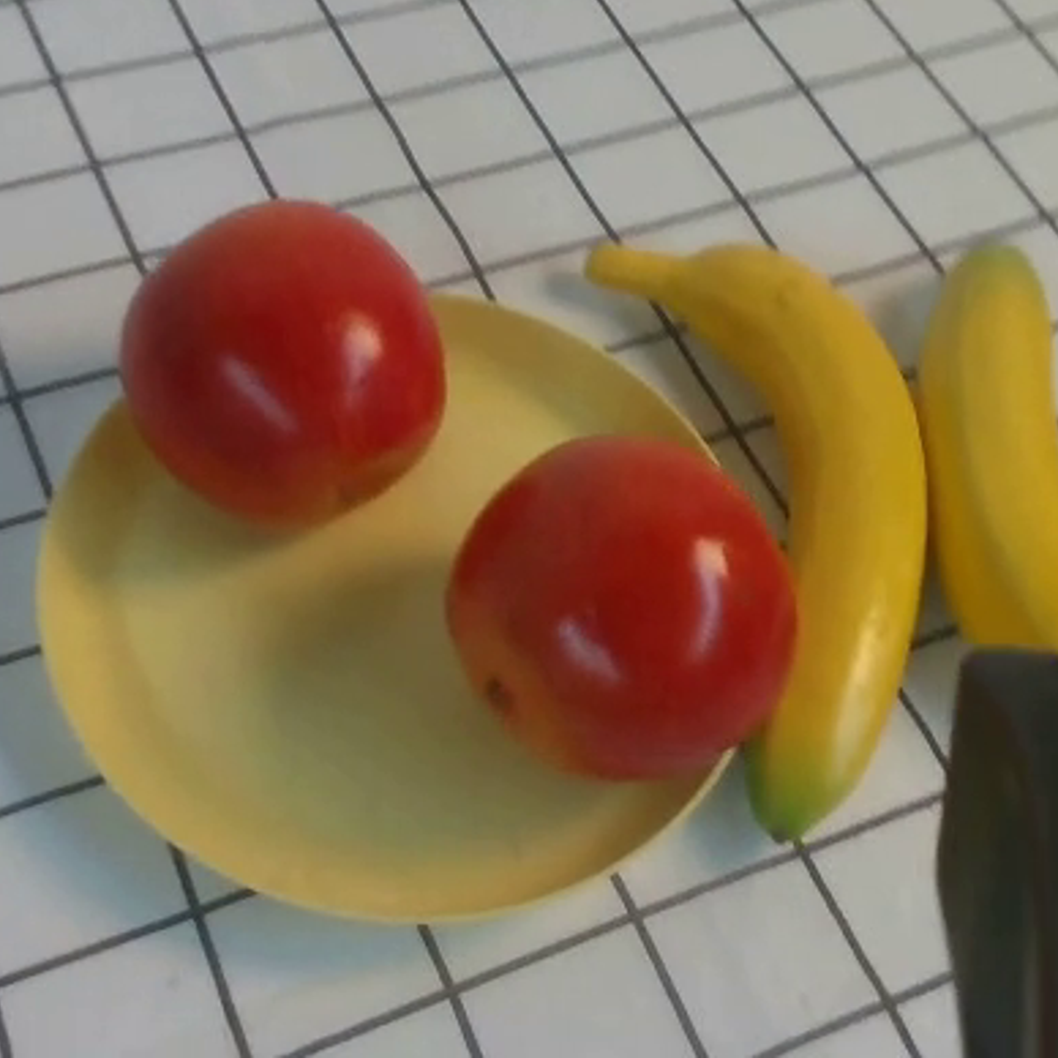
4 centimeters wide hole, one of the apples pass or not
No.
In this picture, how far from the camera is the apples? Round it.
39 centimeters.
